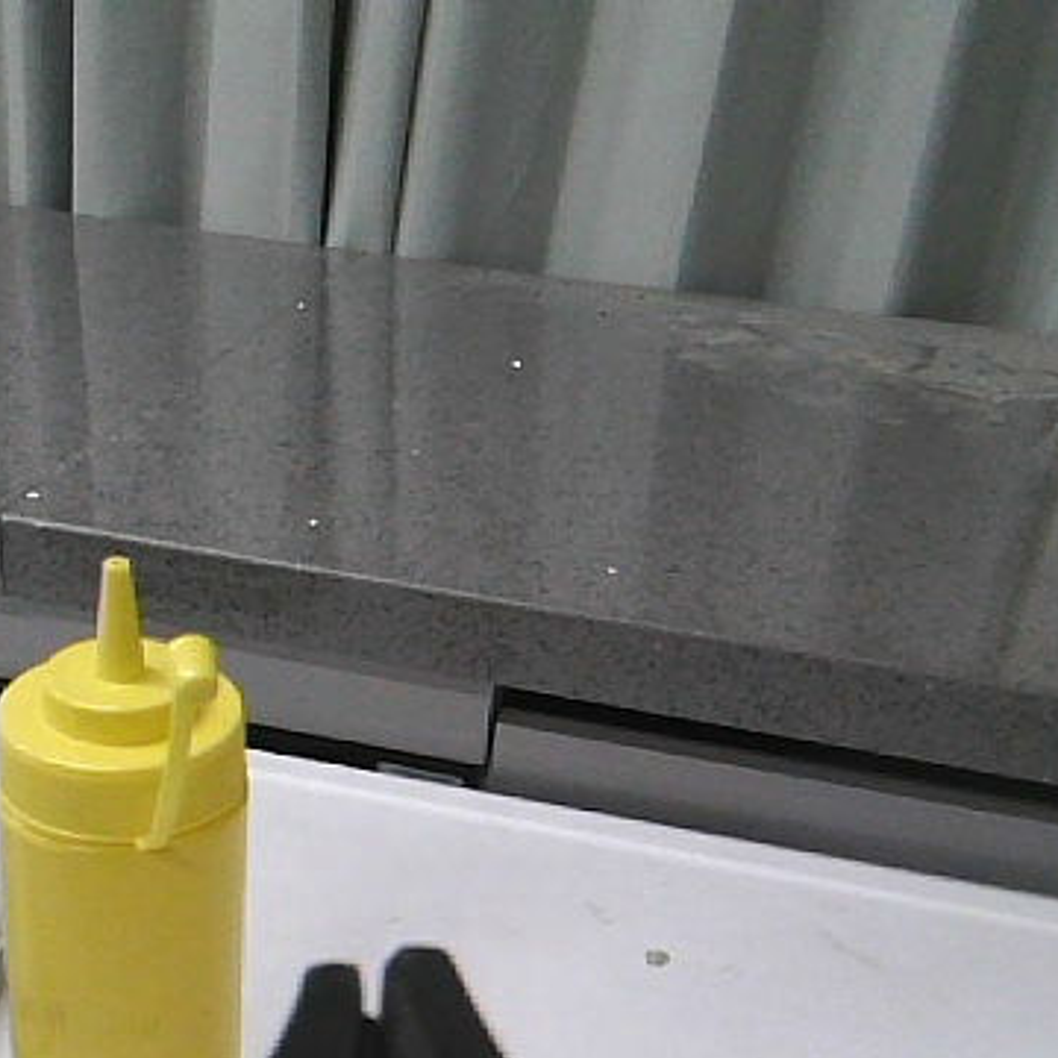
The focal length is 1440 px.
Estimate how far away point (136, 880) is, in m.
0.341
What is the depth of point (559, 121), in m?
1.137
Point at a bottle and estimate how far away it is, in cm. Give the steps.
Position in the image: (121, 733)
Edge pixels: (4, 911), (242, 911)
Size in pixels = 242 - 4 = 238 px
Real size ~ 5.9 cm
Distance = focal length * real size / size in pixels = 1440 * 5.9 / 238 = 35.7 cm
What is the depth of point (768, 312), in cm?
106.2
